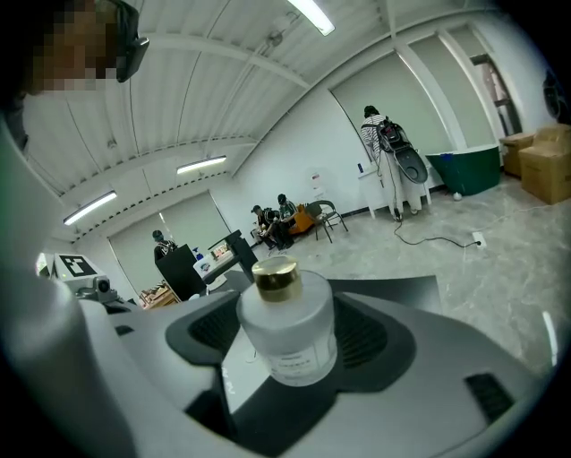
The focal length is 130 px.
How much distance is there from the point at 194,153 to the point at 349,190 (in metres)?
3.139

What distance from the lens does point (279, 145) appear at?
291.2cm

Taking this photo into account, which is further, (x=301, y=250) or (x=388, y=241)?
(x=301, y=250)

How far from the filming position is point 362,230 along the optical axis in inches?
74.16

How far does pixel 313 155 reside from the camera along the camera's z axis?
258.7 cm

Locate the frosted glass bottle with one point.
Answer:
(285,332)

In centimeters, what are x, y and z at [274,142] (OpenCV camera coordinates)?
(-27.3, -211.8, 294.5)

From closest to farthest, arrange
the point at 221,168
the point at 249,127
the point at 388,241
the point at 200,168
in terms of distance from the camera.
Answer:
1. the point at 388,241
2. the point at 249,127
3. the point at 200,168
4. the point at 221,168

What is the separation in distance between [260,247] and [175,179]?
10.136ft

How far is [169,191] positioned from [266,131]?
3181 millimetres

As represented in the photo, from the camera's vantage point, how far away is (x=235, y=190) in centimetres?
452.9

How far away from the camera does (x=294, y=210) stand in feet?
9.959

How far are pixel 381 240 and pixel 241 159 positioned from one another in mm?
4097

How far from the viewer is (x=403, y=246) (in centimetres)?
112.2

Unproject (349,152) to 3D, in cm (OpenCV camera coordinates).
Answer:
(120.0, -142.6, 218.9)

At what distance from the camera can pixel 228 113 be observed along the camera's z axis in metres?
1.846

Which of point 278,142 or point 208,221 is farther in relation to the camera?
point 208,221

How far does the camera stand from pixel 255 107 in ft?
6.601
